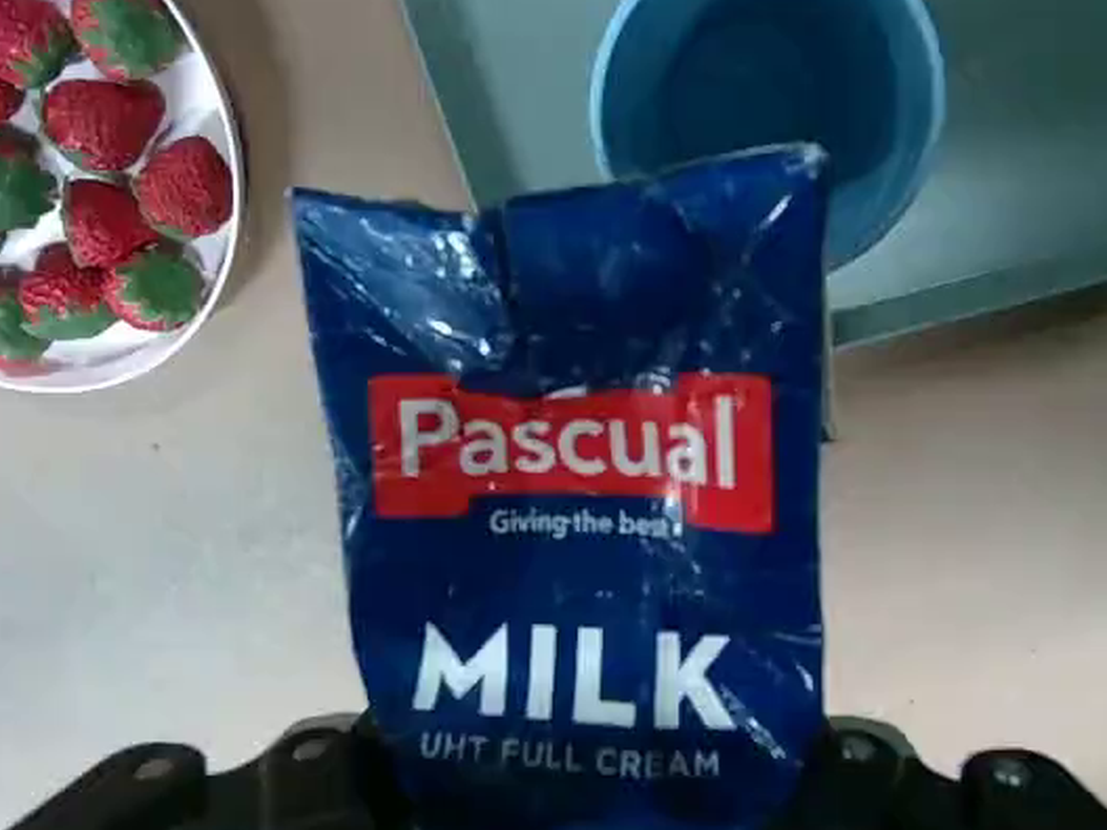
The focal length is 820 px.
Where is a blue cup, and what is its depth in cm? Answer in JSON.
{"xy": [767, 85], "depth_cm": 27.2}
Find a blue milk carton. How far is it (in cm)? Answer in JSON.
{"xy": [580, 513], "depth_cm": 10.2}
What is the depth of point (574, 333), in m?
0.098
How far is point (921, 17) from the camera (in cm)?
17.5
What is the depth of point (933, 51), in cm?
17.6
